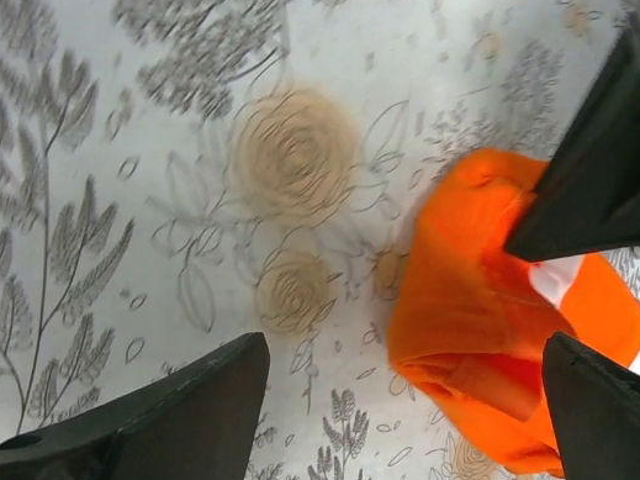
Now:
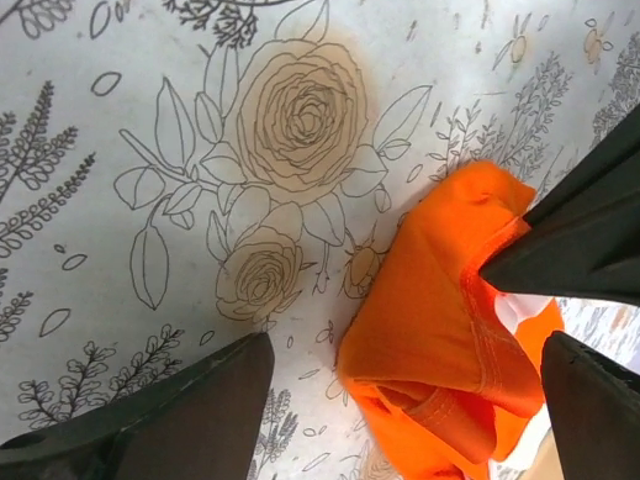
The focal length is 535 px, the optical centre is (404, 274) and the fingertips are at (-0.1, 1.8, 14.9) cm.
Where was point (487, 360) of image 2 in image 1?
[512, 323]
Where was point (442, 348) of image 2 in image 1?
[461, 323]
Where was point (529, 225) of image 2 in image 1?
[535, 193]
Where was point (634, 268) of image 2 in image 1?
out of view
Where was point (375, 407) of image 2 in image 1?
[438, 393]
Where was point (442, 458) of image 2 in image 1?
[526, 437]
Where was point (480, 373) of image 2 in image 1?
[504, 335]
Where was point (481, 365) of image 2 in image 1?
[505, 328]
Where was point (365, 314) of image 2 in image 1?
[398, 308]
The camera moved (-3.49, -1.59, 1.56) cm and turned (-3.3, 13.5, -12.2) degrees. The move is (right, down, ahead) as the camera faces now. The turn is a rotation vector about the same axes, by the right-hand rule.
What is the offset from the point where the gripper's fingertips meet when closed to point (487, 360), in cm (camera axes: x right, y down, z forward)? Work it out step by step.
Match in image 1: (512, 323)
Lens distortion: small
Corrected for the turn = (512, 323) rotated by (3.3, -13.5, 12.2) degrees = (376, 300)
Parallax in x = 376 - 487 = -111 px
Pixels from centre = 376 - 404 = -28 px
Depth = (focal length × move right - pixels from centre × move ahead) / parallax = (535 × (-3.49) - (-28) × 1.56) / (-111) = (-1867.15 - (-43.68)) / (-111) = -1823.47 / (-111) = 16.4 cm
Right of the camera = (x - centre x) × depth / focal length = (487 - 404) × 16.4 / 535 = 2.5 cm
Down from the camera = (y - centre y) × depth / focal length = (360 - 274) × 16.4 / 535 = 2.6 cm
Offset = (right, down, depth) - fingertips = (2.5, 2.6, 16.4) - (-0.1, 1.8, 14.9) = (2.6, 0.8, 1.5) cm
Is that point where the fingertips would close? maybe
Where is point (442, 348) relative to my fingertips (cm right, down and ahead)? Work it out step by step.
Match in image 1: (461, 323)
Lens distortion: small
Corrected for the turn = (461, 323) rotated by (3.3, -13.5, 12.2) degrees = (327, 290)
Parallax in x = 327 - 442 = -115 px
Pixels from centre = 327 - 404 = -77 px
Depth = (focal length × move right - pixels from centre × move ahead) / parallax = (535 × (-3.49) - (-77) × 1.56) / (-115) = (-1867.15 - (-120.12)) / (-115) = -1747.03 / (-115) = 15.2 cm
Right of the camera = (x - centre x) × depth / focal length = (442 - 404) × 15.2 / 535 = 1.1 cm
Down from the camera = (y - centre y) × depth / focal length = (348 - 274) × 15.2 / 535 = 2.1 cm
Offset = (right, down, depth) - fingertips = (1.1, 2.1, 15.2) - (-0.1, 1.8, 14.9) = (1.2, 0.3, 0.3) cm
Is that point where the fingertips would close? yes
